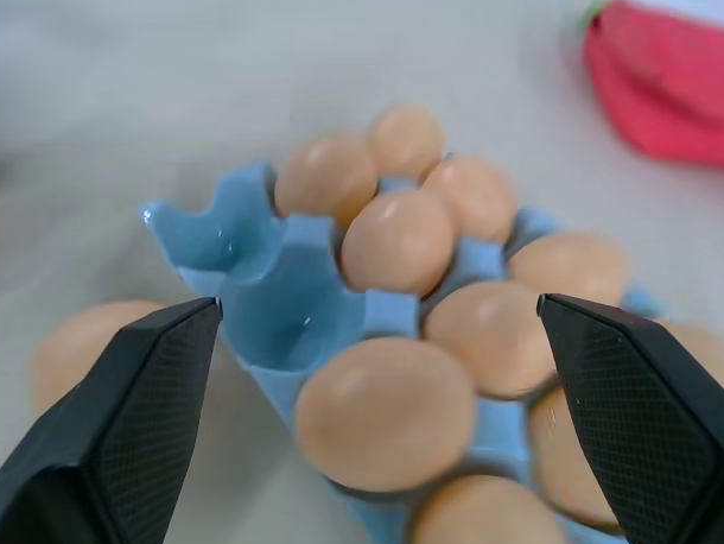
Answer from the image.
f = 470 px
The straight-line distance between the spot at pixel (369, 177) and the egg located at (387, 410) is 4.3 inches.
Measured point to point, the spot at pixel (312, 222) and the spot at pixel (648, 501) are 5.9 inches apart.
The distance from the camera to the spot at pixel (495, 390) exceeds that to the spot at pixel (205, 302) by 2.0 inches.
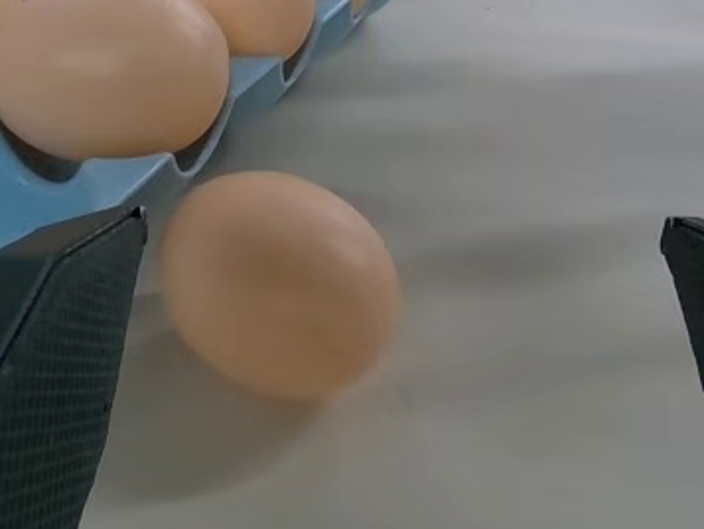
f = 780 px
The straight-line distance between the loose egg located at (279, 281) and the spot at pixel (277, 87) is 3.1 inches.
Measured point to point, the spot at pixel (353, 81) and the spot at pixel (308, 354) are 5.1 inches apart.
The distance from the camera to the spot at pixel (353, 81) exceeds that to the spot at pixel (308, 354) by 4.1 inches.
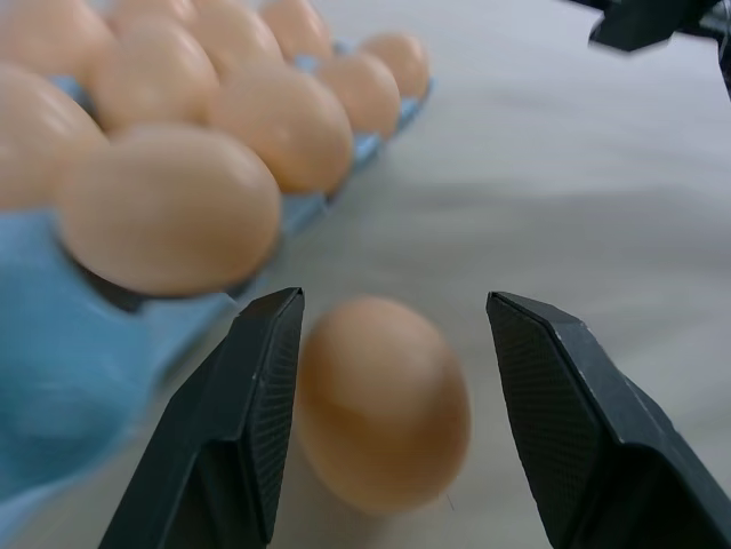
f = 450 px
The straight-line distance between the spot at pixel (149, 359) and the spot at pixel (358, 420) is 1.9 inches.
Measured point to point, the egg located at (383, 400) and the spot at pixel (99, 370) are 2.5 inches apart.
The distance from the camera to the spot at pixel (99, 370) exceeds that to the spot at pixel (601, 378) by 1.3 inches.
